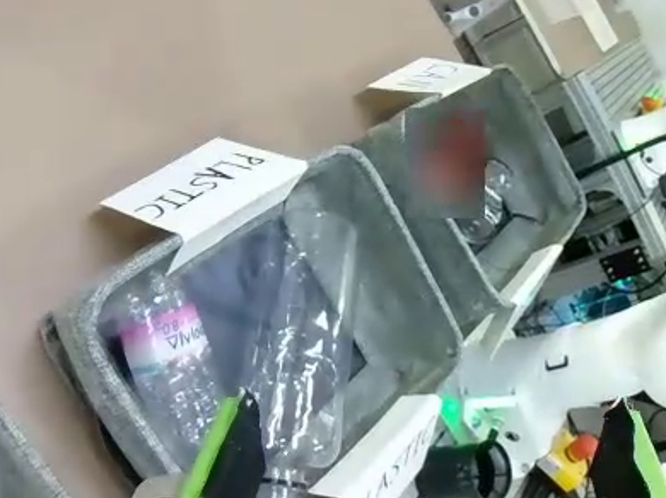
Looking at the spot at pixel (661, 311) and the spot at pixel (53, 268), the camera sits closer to the spot at pixel (53, 268).
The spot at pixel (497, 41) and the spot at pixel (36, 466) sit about 2.779 m from each other.
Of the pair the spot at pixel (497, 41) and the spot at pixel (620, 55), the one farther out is the spot at pixel (497, 41).
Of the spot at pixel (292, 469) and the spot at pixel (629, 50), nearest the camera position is the spot at pixel (292, 469).
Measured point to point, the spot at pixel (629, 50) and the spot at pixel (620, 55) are 0.172 m apart.
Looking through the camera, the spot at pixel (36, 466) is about 0.290 m away.
